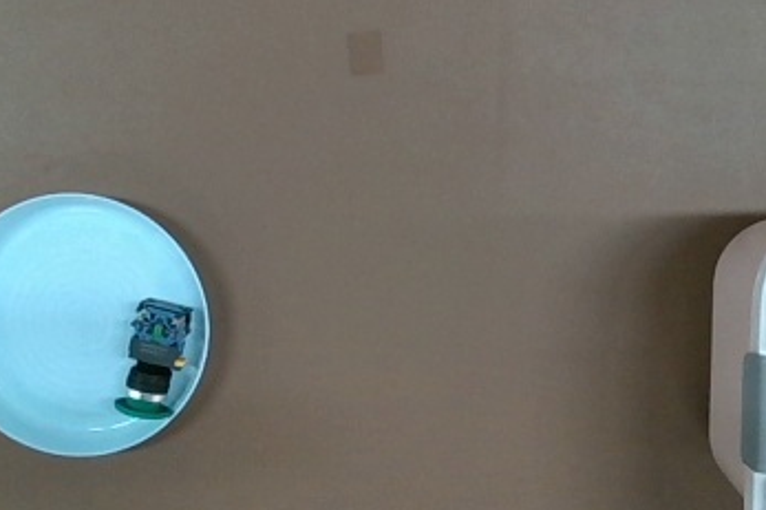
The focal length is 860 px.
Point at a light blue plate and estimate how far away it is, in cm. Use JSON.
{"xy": [43, 292], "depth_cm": 60.6}
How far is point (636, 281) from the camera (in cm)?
60.9
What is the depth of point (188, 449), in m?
0.621
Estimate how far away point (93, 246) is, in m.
0.602
